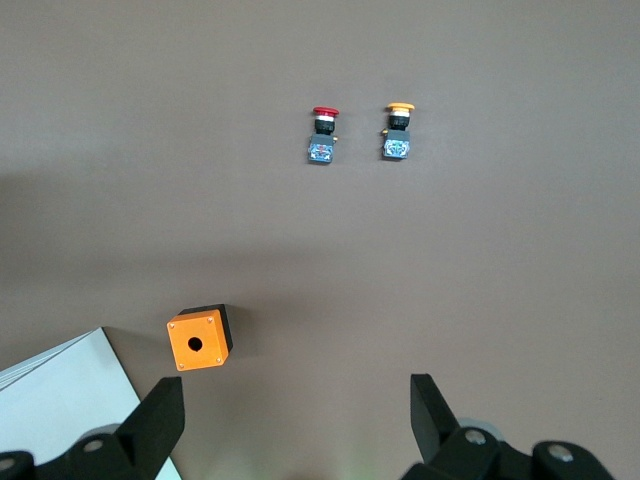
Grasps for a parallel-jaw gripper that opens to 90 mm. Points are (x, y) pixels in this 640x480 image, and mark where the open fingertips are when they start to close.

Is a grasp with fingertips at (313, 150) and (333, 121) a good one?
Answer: No

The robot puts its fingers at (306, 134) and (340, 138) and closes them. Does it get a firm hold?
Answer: Yes

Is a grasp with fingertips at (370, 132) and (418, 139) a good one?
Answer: Yes

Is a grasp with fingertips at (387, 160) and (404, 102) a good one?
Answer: Yes

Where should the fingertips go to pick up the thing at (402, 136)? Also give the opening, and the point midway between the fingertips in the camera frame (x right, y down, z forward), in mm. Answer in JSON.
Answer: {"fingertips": [[376, 130], [413, 133]], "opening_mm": 56, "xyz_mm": [108, -163, 575]}

